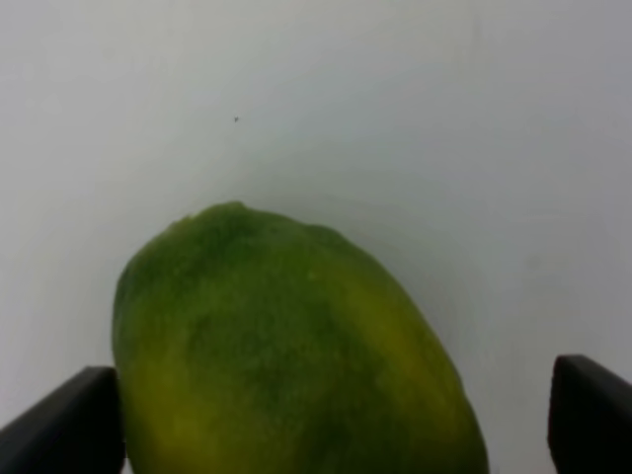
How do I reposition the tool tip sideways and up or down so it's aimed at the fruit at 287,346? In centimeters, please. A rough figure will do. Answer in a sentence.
Move 1 centimeter left and 2 centimeters up to align with the fruit at 287,346.
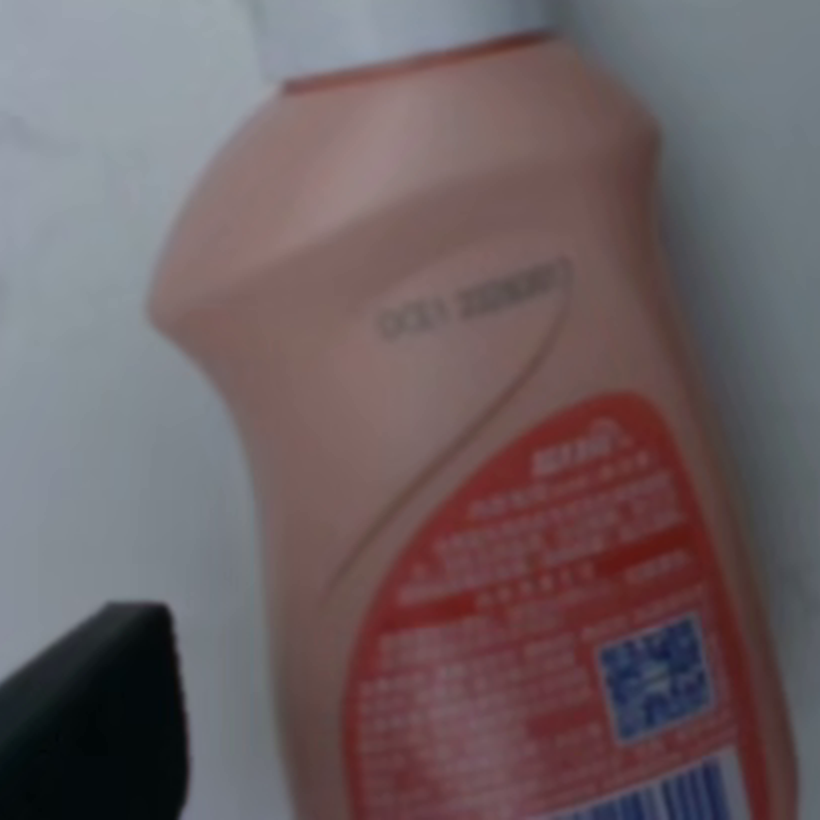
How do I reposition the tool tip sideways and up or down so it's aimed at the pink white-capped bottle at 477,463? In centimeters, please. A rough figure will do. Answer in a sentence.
Move 1 centimeter left and 2 centimeters up to align with the pink white-capped bottle.
